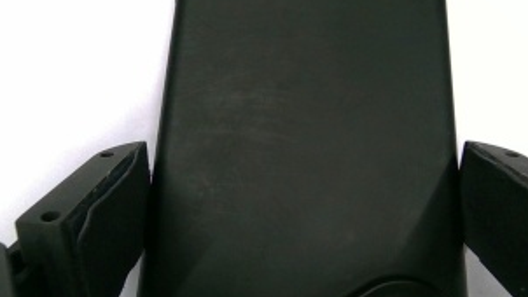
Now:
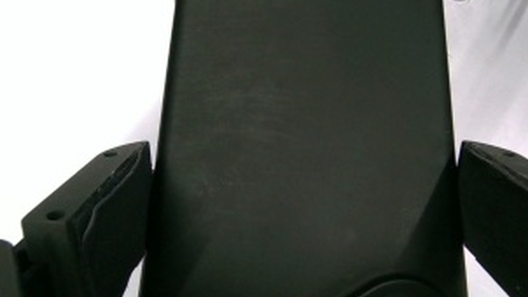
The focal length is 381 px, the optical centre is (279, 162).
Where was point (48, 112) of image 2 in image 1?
out of view
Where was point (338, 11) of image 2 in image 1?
moved
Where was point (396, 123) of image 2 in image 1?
moved
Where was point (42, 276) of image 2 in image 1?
on the gripper
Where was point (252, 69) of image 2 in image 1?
moved
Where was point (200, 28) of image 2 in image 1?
moved
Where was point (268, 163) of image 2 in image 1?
moved
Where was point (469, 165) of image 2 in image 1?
on the gripper
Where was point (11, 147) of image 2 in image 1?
out of view
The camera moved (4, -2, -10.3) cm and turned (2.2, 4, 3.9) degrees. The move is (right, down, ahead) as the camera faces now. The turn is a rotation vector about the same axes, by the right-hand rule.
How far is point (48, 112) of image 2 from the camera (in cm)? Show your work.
In image 1: out of view, so can't triangulate
Estimated depth ≈ 21.8 cm
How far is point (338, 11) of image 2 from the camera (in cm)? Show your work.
In image 1: it moved, so can't triangulate
Estimated depth ≈ 9.7 cm
